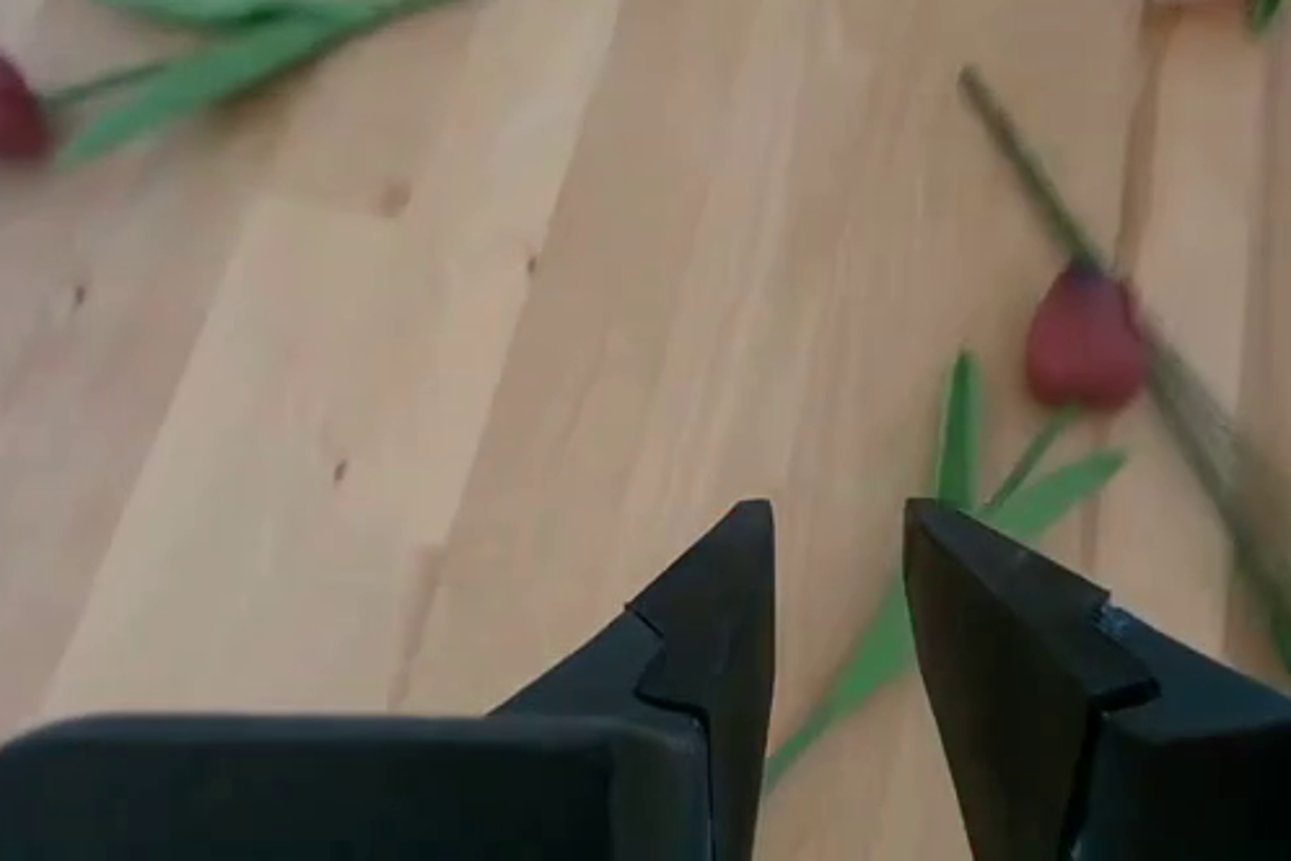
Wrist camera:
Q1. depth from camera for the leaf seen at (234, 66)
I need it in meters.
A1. approximately 0.275 m

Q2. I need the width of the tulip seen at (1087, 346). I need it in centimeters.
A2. approximately 3.3 cm

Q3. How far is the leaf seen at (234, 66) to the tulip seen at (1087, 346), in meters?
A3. approximately 0.288 m

